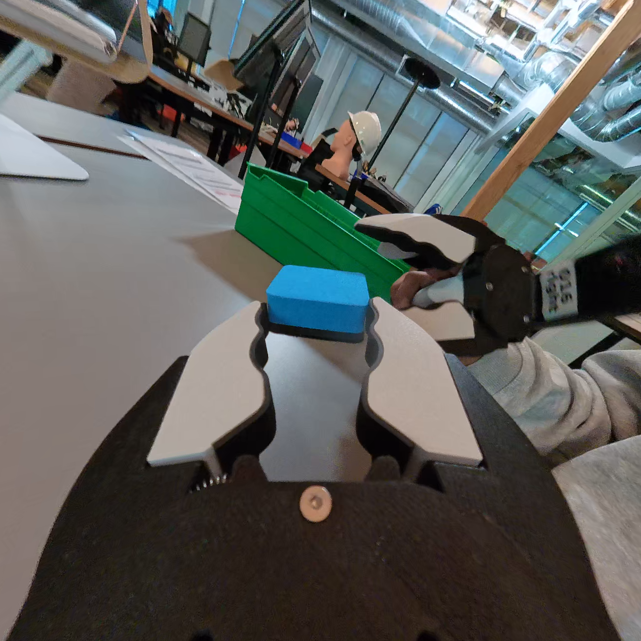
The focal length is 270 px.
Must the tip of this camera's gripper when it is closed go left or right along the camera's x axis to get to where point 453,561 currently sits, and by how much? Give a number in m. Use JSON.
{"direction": "right", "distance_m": 0.023}

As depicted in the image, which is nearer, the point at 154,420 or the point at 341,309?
the point at 154,420

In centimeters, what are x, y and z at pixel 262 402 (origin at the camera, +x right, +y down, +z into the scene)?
(-1.6, 2.3, 7.4)

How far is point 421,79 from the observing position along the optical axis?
8.552 ft

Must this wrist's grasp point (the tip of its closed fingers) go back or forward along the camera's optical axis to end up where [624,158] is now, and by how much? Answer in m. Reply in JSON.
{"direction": "forward", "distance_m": 2.908}

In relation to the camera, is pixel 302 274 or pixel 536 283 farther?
pixel 536 283

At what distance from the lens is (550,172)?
4777mm

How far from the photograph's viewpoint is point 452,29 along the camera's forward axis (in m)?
3.38

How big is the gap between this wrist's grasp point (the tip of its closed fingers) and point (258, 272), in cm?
25.4

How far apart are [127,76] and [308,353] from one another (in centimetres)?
36.9

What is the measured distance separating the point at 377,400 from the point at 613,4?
14.413ft

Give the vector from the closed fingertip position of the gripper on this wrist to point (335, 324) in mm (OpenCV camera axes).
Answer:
(8, 11, -18)

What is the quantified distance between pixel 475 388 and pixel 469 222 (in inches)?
6.72

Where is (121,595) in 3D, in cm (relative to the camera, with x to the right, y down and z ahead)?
(-3.0, 4.1, 4.0)

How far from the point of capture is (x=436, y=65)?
4316 mm

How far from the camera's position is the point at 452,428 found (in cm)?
6.7

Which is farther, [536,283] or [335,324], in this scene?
[536,283]

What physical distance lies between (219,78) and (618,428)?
9.748 feet

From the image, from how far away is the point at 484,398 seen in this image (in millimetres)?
75

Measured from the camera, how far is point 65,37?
0.23 metres

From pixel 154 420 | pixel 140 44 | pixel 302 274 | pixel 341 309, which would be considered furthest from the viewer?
pixel 140 44

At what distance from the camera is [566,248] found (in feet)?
10.49

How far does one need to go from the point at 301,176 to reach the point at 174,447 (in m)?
3.89

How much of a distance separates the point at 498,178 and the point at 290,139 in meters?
2.99

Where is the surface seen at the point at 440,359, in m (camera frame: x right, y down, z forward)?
(0.040, 0.013, 0.089)

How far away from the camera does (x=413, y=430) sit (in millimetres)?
67

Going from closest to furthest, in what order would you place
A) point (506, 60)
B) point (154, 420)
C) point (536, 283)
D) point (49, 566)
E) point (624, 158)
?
point (49, 566)
point (154, 420)
point (536, 283)
point (624, 158)
point (506, 60)
